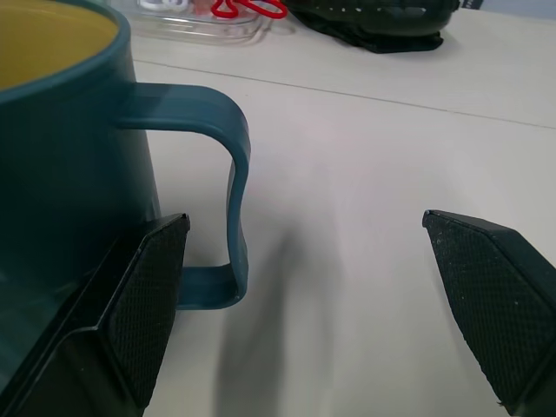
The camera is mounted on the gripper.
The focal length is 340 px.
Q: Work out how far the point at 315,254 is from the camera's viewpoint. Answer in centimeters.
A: Its depth is about 15.4 centimeters.
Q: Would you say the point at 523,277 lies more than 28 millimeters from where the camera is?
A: Yep
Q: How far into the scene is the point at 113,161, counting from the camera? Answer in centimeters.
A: About 7.6 centimeters from the camera.
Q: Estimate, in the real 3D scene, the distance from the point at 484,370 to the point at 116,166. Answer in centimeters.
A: That's roughly 9.2 centimeters.
